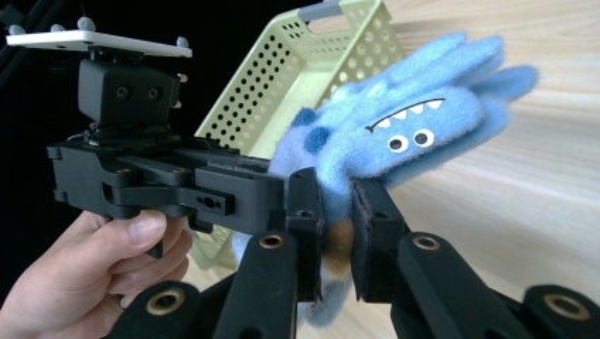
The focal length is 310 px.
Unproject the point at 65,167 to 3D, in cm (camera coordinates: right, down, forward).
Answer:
(-11.5, -0.1, 15.1)

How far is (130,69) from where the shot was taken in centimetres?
16.6

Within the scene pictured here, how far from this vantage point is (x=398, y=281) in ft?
0.235

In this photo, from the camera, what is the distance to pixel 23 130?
0.763 metres

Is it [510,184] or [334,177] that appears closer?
[334,177]

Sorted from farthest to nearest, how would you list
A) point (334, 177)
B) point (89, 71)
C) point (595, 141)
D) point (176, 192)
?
point (595, 141), point (89, 71), point (176, 192), point (334, 177)

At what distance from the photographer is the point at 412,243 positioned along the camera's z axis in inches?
2.63

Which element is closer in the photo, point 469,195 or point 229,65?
point 469,195

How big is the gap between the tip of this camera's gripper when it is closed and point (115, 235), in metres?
0.105

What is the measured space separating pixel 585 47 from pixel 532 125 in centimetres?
6.6

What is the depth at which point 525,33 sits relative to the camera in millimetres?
252

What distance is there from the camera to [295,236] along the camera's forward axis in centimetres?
7.2

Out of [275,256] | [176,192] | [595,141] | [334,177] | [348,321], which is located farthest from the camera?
[348,321]

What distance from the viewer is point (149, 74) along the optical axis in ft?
0.572

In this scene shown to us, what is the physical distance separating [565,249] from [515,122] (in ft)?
0.313

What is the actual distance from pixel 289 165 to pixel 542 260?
6.64 inches

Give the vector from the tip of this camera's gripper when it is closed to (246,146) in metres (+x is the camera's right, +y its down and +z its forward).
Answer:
(-0.087, -0.041, 0.346)

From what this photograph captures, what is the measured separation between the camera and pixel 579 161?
188 millimetres

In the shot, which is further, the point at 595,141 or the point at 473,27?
the point at 473,27

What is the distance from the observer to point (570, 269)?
168mm

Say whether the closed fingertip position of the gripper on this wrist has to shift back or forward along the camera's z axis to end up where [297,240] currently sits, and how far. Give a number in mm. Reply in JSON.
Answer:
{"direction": "back", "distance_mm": 40}

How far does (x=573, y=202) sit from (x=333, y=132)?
0.564 ft

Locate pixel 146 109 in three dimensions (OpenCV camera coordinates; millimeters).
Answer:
(-91, -36, 182)

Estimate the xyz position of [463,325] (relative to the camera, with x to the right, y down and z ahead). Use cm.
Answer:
(2.4, 2.3, 4.5)

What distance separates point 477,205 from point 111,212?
8.85 inches

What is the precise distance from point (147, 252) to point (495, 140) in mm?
244

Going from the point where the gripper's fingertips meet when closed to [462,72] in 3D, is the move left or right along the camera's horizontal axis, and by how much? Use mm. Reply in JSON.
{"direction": "right", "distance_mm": 37}
